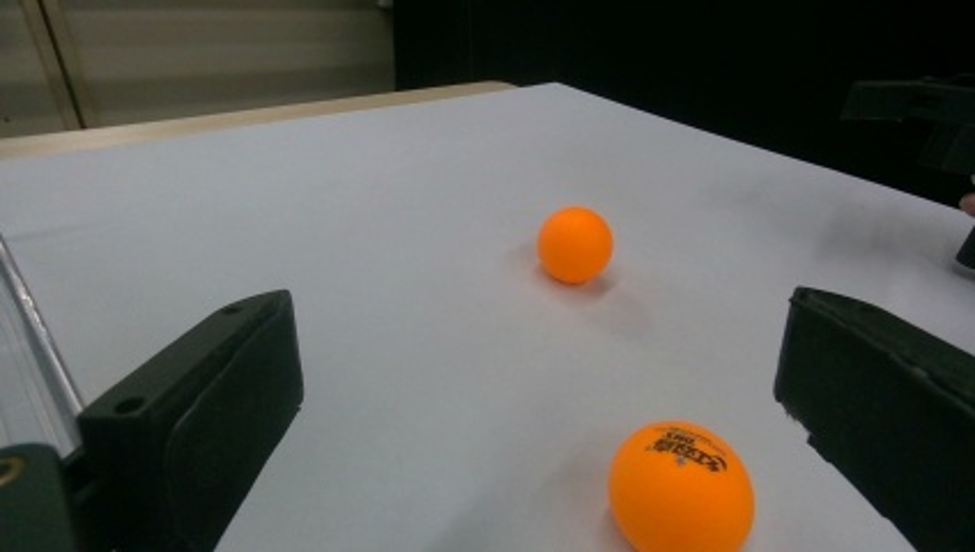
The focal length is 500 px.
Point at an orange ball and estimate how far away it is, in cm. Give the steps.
Location: (681, 497)
Edge pixels: (610, 486), (750, 486)
Span in the image = 750 - 610 = 140 px
Actual span ≈ 3.7 cm
Depth = focal length · actual span / span in the image = 500 · 3.7 / 140 = 13.2 cm
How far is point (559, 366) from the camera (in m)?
0.212
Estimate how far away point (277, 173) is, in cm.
32.9
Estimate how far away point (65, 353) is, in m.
0.182
